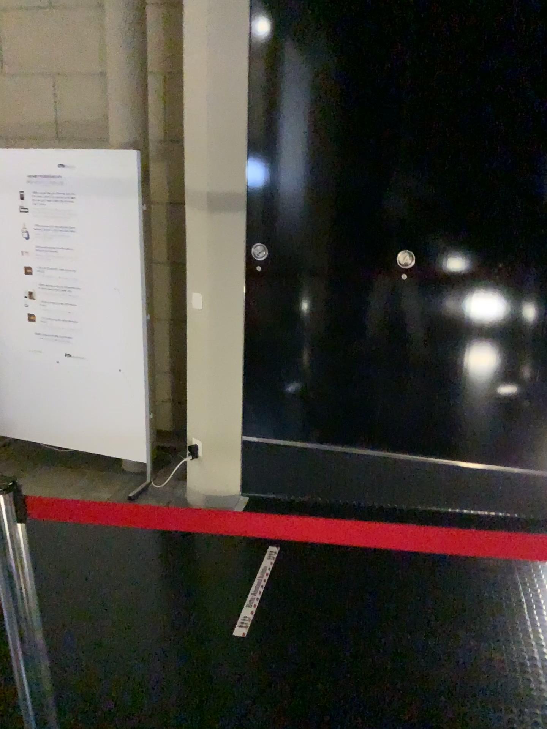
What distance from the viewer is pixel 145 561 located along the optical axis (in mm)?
2650

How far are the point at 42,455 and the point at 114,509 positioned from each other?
10.3ft

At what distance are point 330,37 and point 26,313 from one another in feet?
7.85

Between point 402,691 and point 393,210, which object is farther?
point 393,210

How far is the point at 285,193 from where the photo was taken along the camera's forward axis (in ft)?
9.22

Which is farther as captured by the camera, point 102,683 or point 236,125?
point 236,125

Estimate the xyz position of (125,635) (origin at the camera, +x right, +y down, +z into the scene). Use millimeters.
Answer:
(-543, 1029, 2227)

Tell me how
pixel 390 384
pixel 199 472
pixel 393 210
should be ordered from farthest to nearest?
pixel 199 472 > pixel 390 384 > pixel 393 210

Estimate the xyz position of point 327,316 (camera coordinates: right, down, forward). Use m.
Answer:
(0.27, -0.20, 2.91)

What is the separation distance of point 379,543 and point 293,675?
1.20 meters

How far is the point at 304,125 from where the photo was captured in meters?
2.71

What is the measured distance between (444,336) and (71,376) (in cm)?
225

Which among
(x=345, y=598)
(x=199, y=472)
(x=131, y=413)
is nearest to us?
(x=345, y=598)

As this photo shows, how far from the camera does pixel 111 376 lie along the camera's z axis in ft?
11.8

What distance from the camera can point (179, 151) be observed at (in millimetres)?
3170

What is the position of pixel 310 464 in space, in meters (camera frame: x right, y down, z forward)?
(0.20, 0.55, 3.09)

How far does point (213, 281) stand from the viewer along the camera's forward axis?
9.94 feet

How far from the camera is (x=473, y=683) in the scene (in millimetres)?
1974

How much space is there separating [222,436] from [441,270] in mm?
1407

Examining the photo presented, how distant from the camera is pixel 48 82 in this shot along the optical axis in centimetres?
402

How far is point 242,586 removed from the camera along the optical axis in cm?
249

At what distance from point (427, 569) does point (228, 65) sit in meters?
2.41

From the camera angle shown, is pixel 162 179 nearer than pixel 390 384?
No
